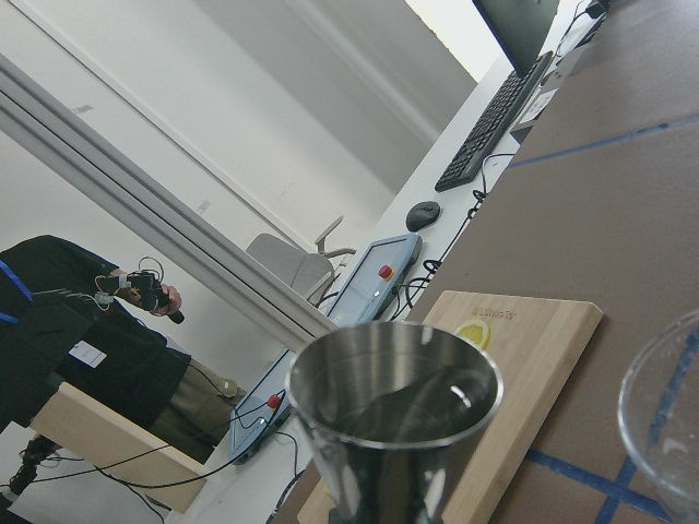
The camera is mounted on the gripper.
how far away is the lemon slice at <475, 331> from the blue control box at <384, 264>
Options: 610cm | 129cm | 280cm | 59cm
59cm
